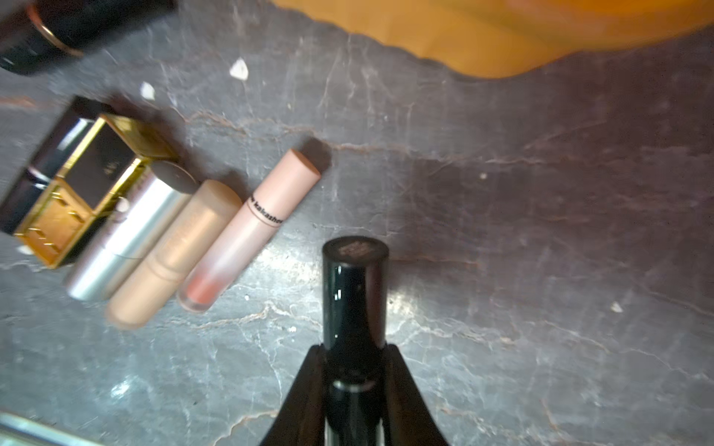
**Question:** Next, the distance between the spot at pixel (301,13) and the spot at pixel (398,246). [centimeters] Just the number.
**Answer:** 11.2

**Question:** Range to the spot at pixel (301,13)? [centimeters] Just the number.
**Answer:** 11.4

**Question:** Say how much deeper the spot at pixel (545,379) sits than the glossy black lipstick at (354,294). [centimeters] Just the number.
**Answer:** 6.9

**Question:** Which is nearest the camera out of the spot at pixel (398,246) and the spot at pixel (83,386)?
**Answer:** spot at pixel (398,246)

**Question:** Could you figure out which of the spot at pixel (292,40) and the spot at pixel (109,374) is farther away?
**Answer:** spot at pixel (109,374)

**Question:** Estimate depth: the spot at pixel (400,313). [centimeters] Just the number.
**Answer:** 13.7

